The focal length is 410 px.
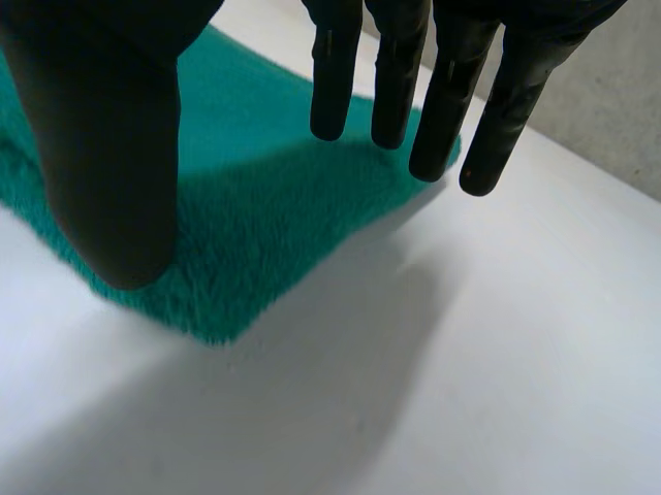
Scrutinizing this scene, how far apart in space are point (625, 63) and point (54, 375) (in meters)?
0.623

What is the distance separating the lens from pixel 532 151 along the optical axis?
478 millimetres

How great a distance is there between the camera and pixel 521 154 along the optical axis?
452 millimetres

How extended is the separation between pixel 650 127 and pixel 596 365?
1.474ft

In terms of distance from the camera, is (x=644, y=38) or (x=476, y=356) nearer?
(x=476, y=356)

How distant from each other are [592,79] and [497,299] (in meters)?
0.456

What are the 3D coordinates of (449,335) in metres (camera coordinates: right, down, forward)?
(0.053, 0.039, 0.174)

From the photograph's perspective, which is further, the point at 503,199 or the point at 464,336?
the point at 503,199

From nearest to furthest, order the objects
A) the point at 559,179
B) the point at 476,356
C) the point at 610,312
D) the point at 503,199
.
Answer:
the point at 476,356 < the point at 610,312 < the point at 503,199 < the point at 559,179

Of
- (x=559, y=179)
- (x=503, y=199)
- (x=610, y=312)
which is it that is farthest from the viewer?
(x=559, y=179)

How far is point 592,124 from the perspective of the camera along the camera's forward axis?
52.1 centimetres

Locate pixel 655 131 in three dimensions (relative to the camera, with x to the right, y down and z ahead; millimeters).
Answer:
(399, -137, 489)

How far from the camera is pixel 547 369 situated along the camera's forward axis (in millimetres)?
177

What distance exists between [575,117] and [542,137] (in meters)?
0.045

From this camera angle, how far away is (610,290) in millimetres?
240

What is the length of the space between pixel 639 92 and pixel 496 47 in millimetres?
180

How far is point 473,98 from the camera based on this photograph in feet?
1.851

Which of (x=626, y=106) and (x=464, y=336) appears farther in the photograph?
(x=626, y=106)

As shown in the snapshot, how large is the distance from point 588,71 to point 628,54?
0.041 m

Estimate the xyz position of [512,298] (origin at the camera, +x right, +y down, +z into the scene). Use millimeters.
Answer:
(94, 28, 205)

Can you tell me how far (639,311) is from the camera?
0.233 meters

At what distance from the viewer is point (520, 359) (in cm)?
17.6

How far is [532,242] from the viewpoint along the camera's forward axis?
0.254 meters
